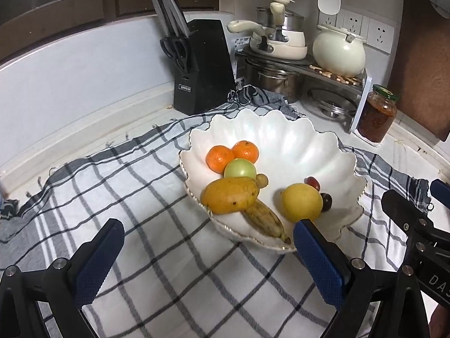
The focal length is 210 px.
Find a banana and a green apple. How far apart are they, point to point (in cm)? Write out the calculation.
Banana: pixel (265, 218), depth ~ 24.1 cm
Green apple: pixel (240, 169), depth ~ 29.1 cm
Offset in the image plane ~ 6.3 cm
Depth offset = 29.1 - 24.1 = 5.0 cm
Straight-line distance = sqrt(offset in the image plane**2 + depth offset**2) = sqrt(6.3**2 + 5.0**2) = 8.0 cm
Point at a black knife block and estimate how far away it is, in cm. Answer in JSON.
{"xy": [203, 68], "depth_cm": 43.1}
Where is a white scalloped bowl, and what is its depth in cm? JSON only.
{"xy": [281, 135], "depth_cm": 38.5}
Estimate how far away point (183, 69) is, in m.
0.44
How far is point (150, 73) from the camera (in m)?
0.47
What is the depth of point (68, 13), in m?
0.26
